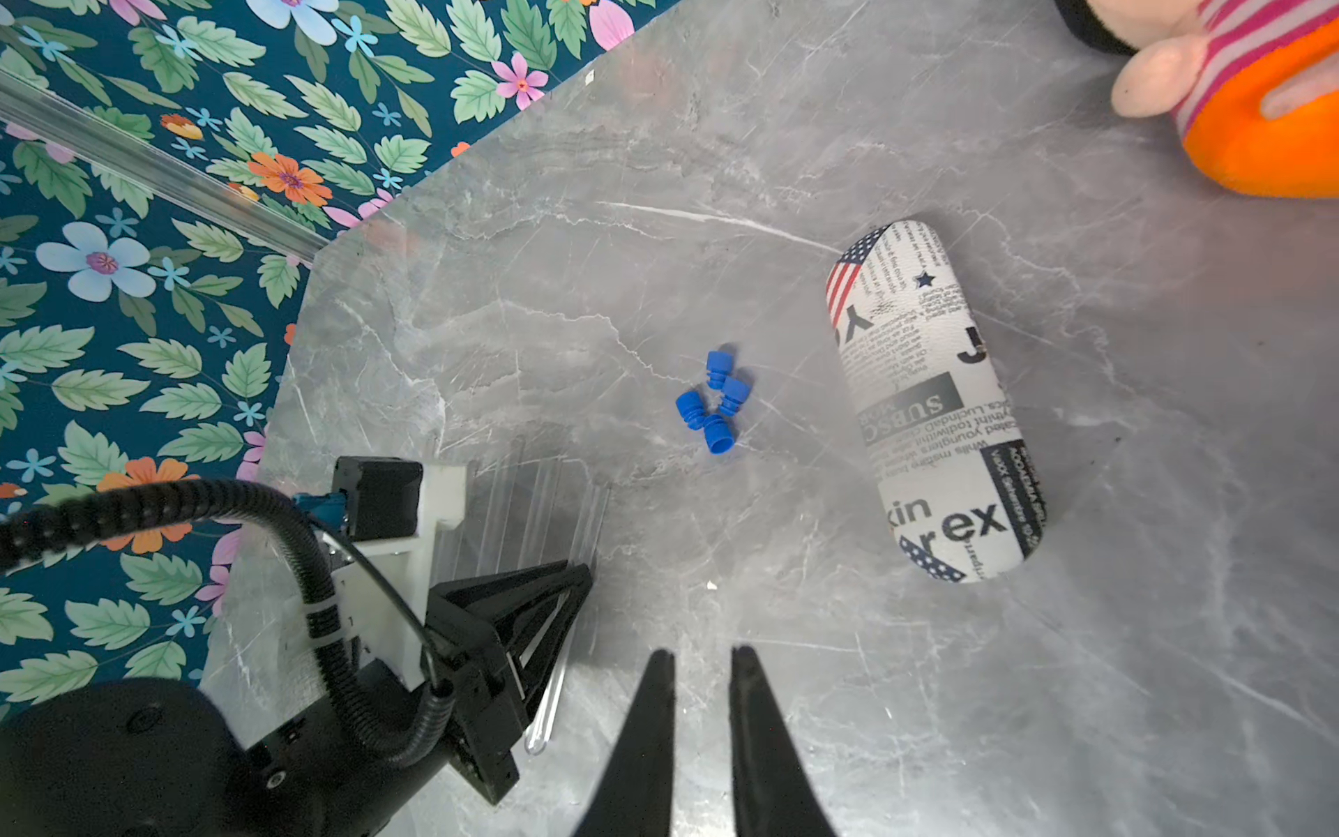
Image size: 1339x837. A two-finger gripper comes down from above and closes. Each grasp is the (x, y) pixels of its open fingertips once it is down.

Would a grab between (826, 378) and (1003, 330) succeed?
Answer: Yes

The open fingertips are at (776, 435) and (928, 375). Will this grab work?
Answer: No

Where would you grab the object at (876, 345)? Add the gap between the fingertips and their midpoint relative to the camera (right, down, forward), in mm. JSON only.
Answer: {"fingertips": [[838, 421], [1015, 364]], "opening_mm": 79, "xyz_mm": [111, -6, 224]}

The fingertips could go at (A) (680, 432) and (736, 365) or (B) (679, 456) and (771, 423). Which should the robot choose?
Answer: B

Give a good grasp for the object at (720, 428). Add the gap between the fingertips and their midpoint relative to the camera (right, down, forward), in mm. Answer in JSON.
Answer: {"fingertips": [[683, 386], [750, 445]], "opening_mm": 61, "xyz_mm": [16, 3, 285]}

